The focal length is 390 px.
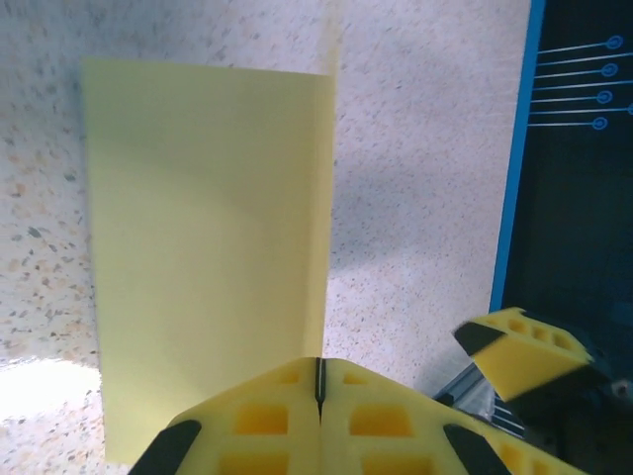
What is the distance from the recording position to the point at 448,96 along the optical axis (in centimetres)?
39.6

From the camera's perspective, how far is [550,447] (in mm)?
208

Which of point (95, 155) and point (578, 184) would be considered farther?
point (578, 184)

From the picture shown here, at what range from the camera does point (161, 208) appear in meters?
0.16

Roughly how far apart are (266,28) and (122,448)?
241 millimetres

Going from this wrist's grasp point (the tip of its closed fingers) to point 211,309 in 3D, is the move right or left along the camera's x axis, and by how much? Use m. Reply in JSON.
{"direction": "left", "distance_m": 0.045}

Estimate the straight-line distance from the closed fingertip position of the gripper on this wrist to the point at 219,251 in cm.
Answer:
7.8

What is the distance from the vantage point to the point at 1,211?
14.8cm

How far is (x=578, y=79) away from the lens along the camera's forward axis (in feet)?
1.90

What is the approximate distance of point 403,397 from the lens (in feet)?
0.23

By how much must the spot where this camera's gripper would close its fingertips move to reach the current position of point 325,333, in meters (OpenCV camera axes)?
(0.006, 0.044, 0.218)

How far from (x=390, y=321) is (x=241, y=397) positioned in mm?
329

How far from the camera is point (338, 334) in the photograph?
324 millimetres

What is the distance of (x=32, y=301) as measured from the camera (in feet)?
0.53

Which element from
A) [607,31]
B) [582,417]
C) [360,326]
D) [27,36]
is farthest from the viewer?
[607,31]

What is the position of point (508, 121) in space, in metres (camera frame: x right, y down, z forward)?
(0.270, -0.162, 0.536)

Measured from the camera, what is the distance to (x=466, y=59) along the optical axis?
0.41m

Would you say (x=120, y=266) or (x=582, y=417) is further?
(x=582, y=417)

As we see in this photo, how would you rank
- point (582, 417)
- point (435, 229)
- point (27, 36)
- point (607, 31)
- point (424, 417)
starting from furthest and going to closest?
point (607, 31)
point (435, 229)
point (582, 417)
point (27, 36)
point (424, 417)

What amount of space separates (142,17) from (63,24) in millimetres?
34

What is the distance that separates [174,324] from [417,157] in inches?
11.11

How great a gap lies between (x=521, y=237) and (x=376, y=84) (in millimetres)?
475

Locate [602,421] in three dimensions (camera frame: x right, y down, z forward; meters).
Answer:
(0.146, 0.094, 0.195)

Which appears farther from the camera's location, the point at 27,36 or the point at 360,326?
the point at 360,326

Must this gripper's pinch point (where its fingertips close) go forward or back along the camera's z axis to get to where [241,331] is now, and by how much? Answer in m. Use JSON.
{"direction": "forward", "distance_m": 0.063}

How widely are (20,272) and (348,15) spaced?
0.25 metres

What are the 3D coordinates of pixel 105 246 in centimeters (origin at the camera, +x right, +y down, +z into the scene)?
(-9.4, 0.4, 17.1)
